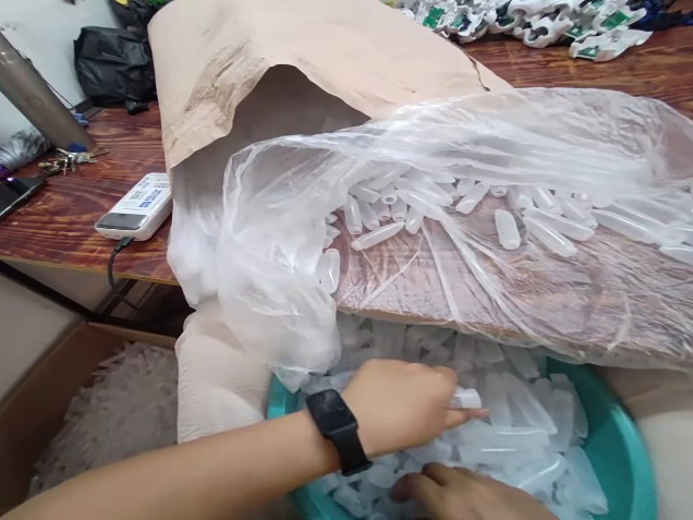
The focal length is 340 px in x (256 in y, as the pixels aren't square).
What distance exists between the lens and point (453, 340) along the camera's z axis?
0.40m

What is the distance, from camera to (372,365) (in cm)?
31.4

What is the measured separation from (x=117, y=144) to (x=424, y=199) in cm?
57.0

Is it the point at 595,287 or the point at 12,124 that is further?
the point at 12,124

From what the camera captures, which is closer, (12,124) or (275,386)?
(275,386)

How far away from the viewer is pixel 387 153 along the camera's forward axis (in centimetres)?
29.5

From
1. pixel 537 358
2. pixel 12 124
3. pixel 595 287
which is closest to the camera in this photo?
pixel 595 287

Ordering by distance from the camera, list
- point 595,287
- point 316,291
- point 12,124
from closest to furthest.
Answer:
1. point 316,291
2. point 595,287
3. point 12,124

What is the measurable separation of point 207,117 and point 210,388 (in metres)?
0.34

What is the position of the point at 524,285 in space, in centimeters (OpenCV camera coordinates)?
(15.7, 3.0, 34.0)

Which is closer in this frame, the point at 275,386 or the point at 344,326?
the point at 275,386

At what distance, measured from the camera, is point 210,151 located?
38.3 cm

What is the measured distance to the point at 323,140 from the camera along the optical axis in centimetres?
28.0

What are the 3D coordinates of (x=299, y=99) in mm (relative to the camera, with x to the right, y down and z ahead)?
(-61, -273, 428)

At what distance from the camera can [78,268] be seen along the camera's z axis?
0.37 meters

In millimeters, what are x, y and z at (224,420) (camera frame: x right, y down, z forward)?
(-114, 196, 311)

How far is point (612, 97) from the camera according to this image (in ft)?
1.14

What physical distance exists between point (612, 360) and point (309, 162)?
329 millimetres

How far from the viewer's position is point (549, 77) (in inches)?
25.82

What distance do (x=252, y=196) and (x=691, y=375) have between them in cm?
39.7

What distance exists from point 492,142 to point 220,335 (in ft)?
1.14

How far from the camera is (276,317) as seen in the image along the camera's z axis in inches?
11.15

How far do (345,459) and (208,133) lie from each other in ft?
1.18
